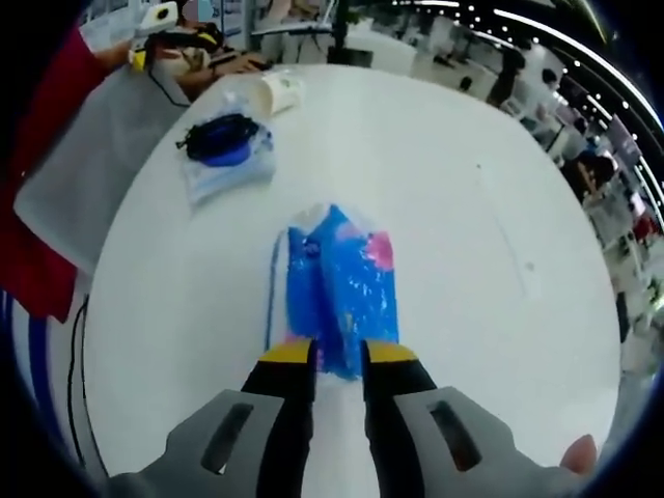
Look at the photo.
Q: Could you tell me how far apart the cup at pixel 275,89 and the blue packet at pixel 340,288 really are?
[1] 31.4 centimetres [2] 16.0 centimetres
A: 1
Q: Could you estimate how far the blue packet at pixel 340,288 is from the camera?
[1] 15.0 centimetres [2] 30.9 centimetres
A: 1
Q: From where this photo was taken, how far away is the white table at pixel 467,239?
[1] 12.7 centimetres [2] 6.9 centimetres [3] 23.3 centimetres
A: 3
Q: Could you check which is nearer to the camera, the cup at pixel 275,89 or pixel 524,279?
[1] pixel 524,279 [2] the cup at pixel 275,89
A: 1
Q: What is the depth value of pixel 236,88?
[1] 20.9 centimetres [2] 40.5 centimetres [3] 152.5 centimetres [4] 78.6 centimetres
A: 2
